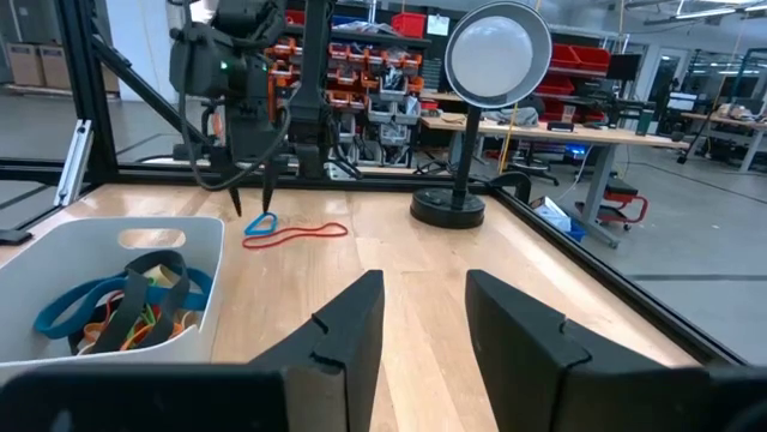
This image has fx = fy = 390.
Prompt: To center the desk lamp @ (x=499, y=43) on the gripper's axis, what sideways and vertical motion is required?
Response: Right 12.2 cm, up 8.6 cm.

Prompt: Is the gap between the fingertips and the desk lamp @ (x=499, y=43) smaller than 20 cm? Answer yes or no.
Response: No.

